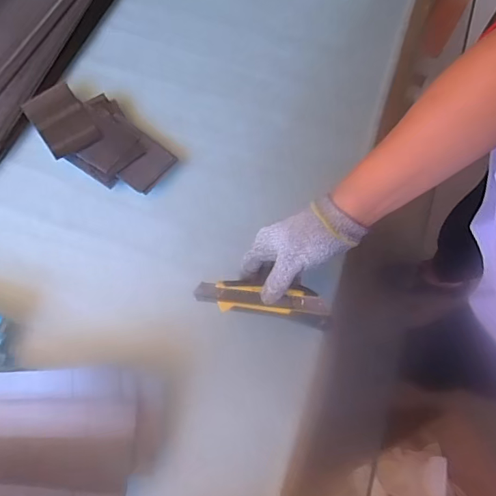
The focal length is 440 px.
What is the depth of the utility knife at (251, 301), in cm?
48.2
